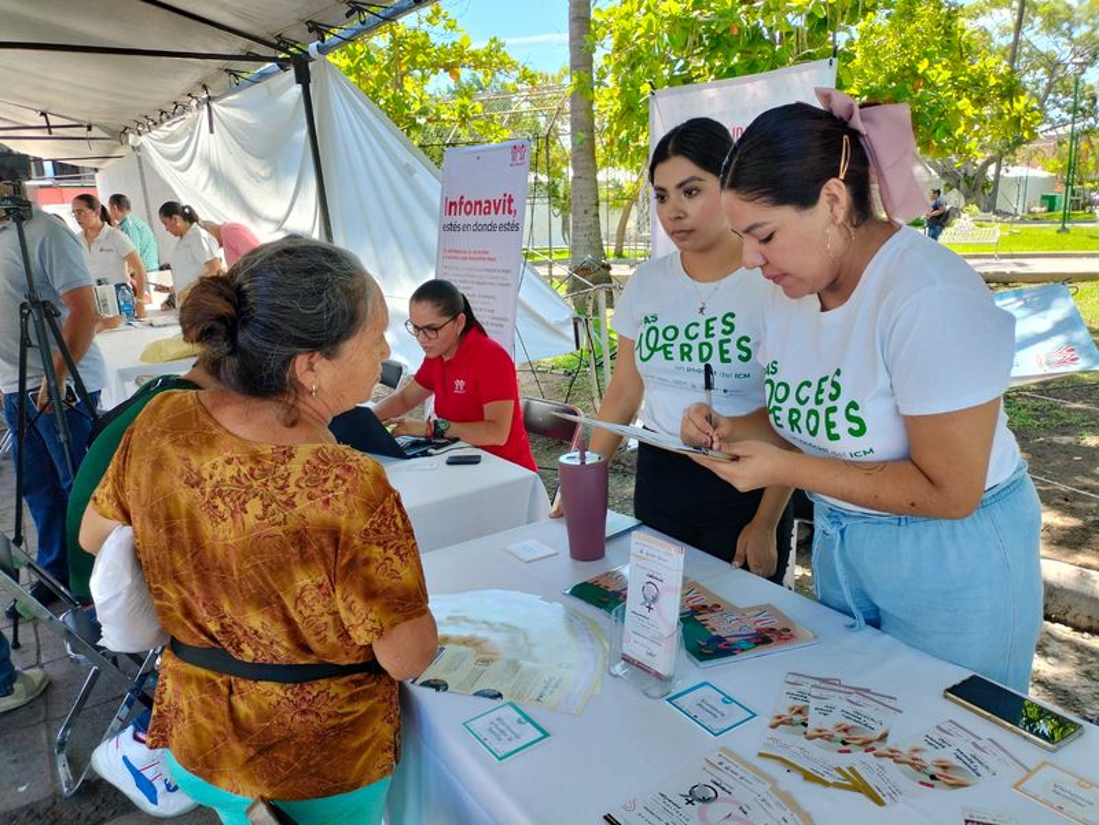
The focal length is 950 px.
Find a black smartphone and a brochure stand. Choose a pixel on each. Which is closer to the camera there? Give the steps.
Black smartphone: at (1014, 711), depth ≈ 101.9 cm
Brochure stand: at (633, 668), depth ≈ 112.7 cm
Comparison: 101.9 < 112.7
Closer to the camera: black smartphone
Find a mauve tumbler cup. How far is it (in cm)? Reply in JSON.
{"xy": [584, 503], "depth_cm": 138.9}
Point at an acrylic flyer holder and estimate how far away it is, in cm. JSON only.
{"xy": [649, 619], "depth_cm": 109.5}
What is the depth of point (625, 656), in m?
1.136
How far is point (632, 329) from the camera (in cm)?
176.2
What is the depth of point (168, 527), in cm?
107.0
